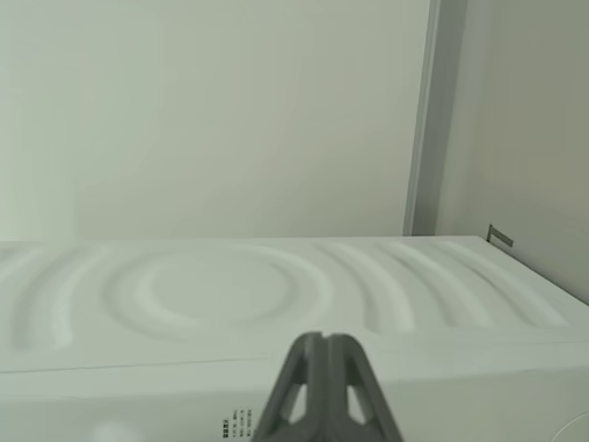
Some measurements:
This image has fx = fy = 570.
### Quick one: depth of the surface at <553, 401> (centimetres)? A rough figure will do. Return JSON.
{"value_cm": 50}

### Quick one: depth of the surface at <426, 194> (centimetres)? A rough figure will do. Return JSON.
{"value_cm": 109}

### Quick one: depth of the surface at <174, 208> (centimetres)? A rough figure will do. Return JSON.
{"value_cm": 98}

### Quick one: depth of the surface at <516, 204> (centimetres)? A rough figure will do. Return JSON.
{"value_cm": 84}

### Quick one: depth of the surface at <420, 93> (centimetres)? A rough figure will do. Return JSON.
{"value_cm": 102}

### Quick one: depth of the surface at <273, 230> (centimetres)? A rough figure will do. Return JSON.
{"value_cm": 103}

